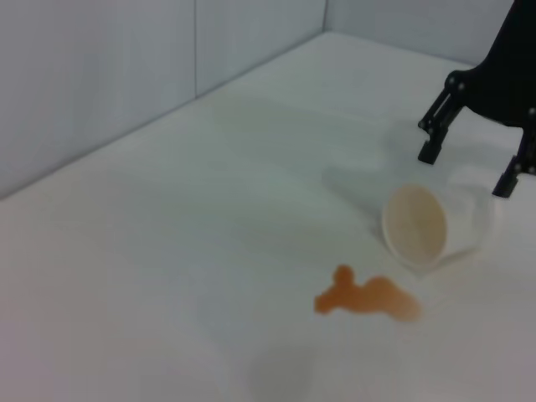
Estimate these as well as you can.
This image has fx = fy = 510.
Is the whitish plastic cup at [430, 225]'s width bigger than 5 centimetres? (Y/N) Y
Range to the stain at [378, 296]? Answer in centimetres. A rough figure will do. about 41 centimetres
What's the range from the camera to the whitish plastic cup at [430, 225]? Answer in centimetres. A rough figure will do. about 44 centimetres
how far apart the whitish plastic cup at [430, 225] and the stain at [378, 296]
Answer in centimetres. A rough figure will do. about 8 centimetres
